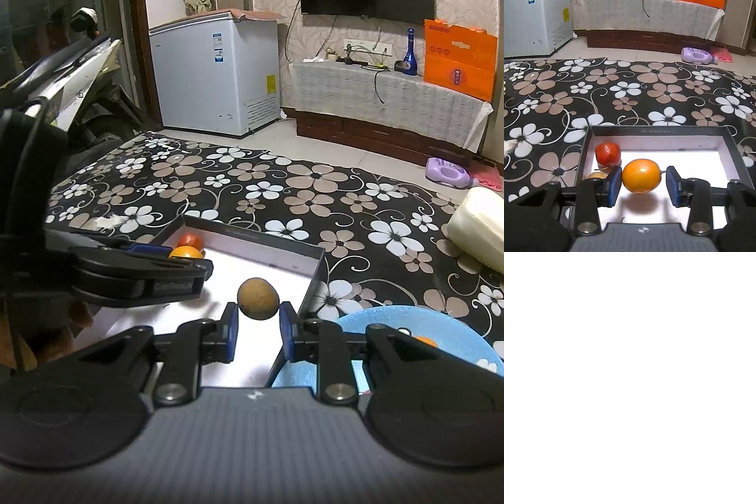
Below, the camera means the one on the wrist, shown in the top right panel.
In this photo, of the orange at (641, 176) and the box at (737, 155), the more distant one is the box.
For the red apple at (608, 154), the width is 2.9 centimetres.
